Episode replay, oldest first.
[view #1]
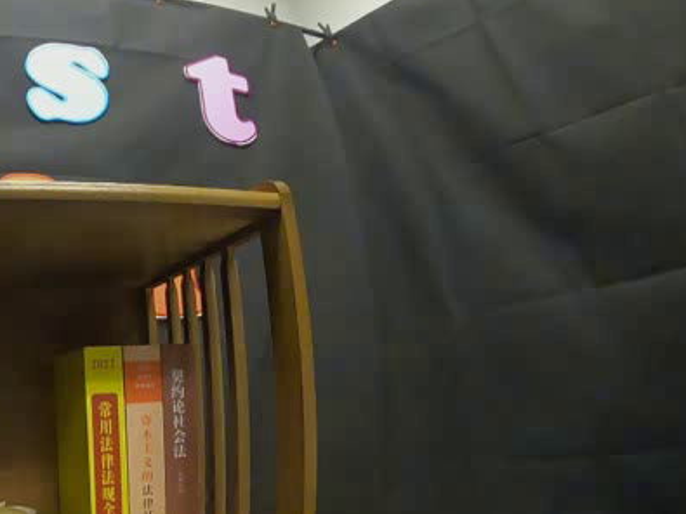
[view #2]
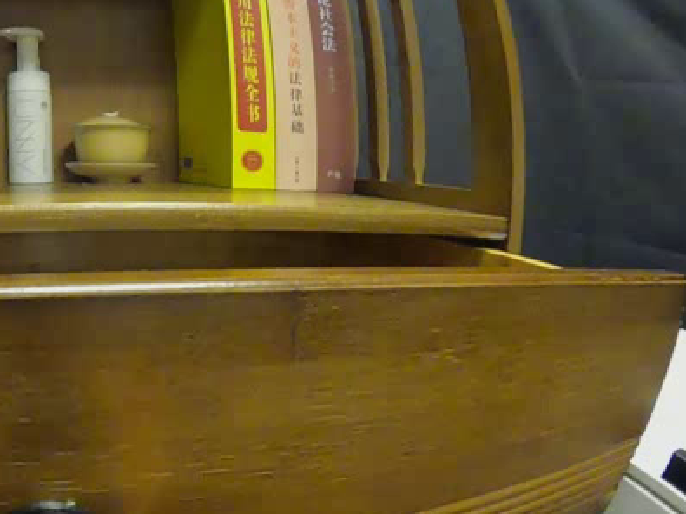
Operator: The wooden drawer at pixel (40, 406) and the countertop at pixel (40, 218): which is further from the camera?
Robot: The countertop is more distant.
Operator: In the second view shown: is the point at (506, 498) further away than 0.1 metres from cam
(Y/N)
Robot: Y
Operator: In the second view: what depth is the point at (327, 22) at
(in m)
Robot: Close to 0.55 metres.
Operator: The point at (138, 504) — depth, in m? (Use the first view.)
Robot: Its depth is about 0.54 metres.
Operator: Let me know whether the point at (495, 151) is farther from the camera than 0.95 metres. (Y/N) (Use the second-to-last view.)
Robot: Y
